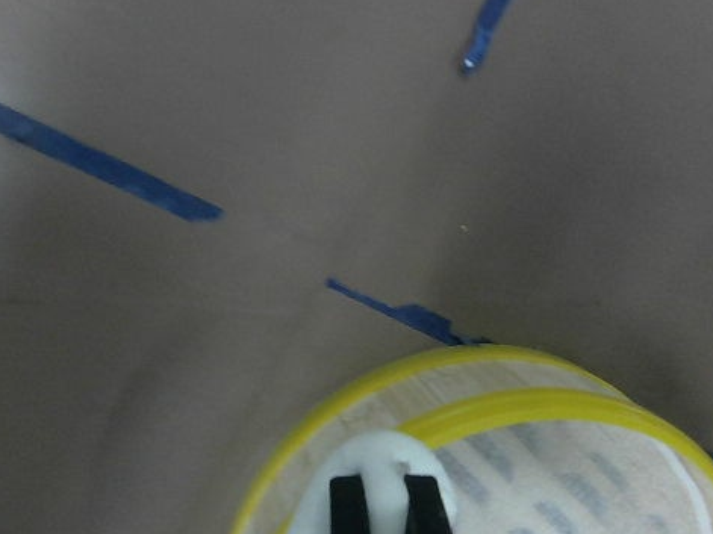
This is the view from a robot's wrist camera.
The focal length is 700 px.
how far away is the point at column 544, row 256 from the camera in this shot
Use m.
It's roughly 0.313 meters from the lens.

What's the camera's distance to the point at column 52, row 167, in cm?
25.9 centimeters from the camera.

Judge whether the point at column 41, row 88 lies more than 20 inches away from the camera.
no

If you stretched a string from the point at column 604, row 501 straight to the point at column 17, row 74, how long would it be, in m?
Best guess: 0.277 meters.

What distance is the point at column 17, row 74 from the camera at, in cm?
25.1 centimeters or so.

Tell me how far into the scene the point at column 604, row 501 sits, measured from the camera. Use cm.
It's 28.1 centimeters away.

